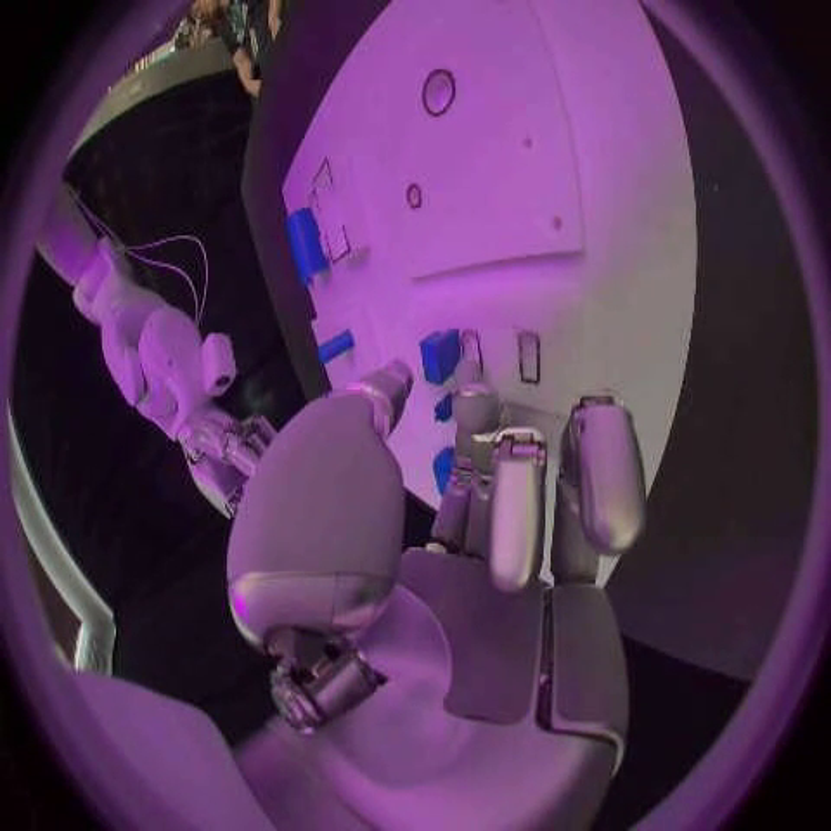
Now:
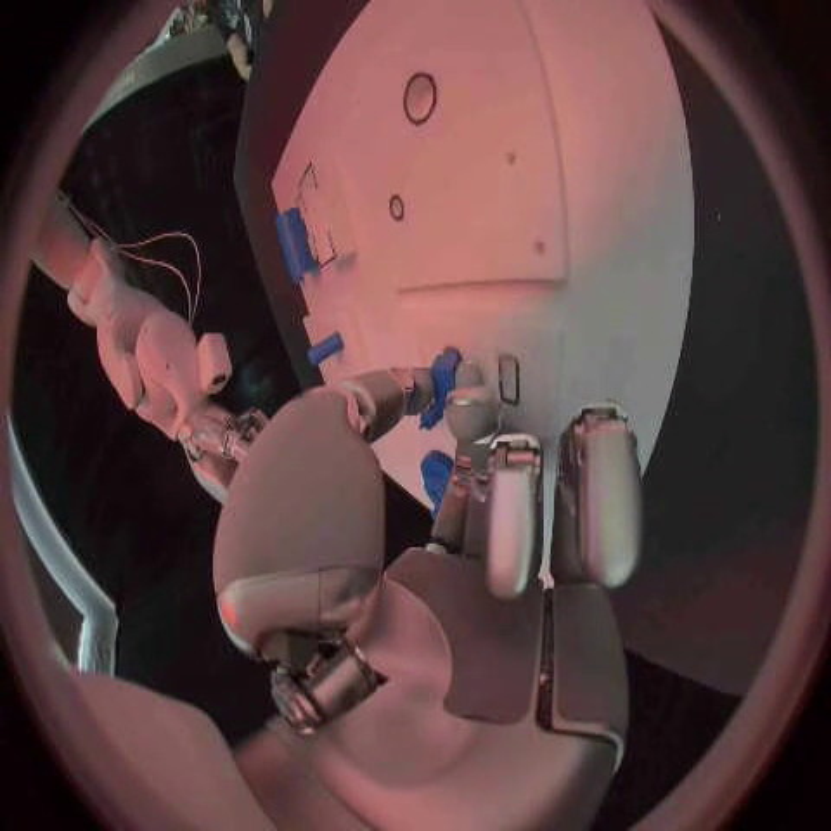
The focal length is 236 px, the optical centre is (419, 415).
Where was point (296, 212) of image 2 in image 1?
[308, 211]
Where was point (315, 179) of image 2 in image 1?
[330, 175]
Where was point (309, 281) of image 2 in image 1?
[318, 281]
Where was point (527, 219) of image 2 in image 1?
[543, 198]
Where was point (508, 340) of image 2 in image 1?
[525, 319]
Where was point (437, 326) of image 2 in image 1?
[453, 312]
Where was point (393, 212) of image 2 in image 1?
[411, 200]
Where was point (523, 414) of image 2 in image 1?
[542, 394]
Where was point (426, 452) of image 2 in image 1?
[439, 450]
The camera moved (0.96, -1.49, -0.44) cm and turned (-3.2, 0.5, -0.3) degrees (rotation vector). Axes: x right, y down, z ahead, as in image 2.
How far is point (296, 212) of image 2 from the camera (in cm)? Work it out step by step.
In image 1: (308, 211)
Lens distortion: too large to triangulate
Depth ≈ 18.6 cm
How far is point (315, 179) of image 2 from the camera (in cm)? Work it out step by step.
In image 1: (330, 175)
Lens distortion: too large to triangulate
Depth ≈ 13.6 cm
